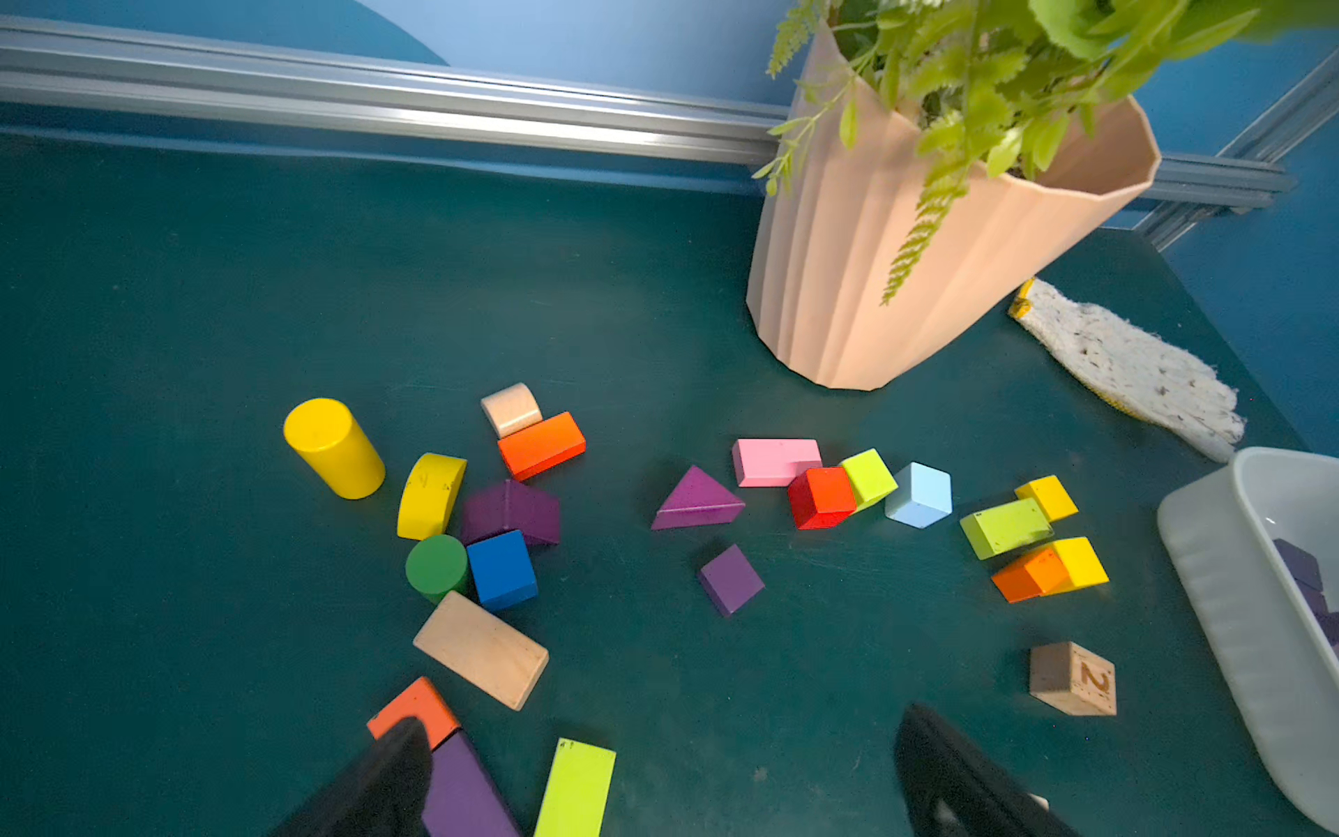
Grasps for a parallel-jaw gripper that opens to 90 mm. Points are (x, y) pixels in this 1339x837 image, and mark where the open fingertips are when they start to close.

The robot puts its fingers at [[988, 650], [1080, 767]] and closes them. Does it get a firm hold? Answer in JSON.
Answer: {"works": false, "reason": "slips"}

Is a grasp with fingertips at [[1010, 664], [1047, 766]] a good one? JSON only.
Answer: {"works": false, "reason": "slips"}

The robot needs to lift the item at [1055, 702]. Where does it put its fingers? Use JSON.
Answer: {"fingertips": [[1016, 621], [1103, 737]]}

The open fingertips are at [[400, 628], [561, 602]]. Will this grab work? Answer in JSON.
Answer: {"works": true}

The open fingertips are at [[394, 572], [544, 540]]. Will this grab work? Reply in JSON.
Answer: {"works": false, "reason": "blocked"}

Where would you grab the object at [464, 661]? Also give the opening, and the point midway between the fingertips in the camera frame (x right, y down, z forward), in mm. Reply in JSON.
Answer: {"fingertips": [[402, 644], [559, 605]], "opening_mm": 80, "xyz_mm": [-94, 85, 252]}

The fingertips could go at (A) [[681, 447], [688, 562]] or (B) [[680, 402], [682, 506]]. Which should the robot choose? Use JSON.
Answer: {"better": "A", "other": "finger_hits_object"}

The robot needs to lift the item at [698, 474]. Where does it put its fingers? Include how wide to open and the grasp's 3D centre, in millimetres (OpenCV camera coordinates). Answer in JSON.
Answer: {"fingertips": [[683, 465], [697, 539]], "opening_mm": 48, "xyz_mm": [20, 28, 305]}

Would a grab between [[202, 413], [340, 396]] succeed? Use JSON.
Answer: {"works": false, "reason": "misses"}

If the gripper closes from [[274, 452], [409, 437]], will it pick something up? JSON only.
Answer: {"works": true}

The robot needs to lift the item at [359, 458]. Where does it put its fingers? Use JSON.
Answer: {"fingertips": [[296, 485], [386, 424]]}

